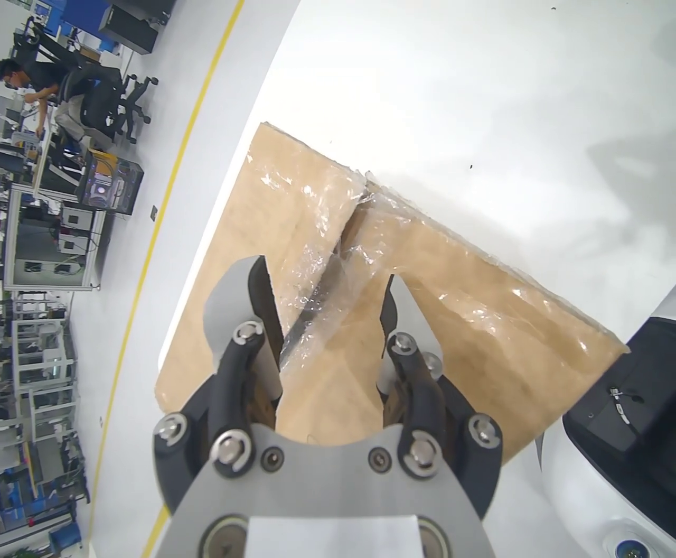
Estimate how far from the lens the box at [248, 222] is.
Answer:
8 inches.
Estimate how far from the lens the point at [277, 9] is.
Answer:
54 inches.
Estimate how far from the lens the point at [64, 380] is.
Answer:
142 inches.
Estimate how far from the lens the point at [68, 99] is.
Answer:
80 inches.
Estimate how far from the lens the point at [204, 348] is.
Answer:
9 inches.
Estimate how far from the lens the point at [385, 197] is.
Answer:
5 inches.
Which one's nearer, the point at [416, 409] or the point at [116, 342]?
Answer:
The point at [416, 409].
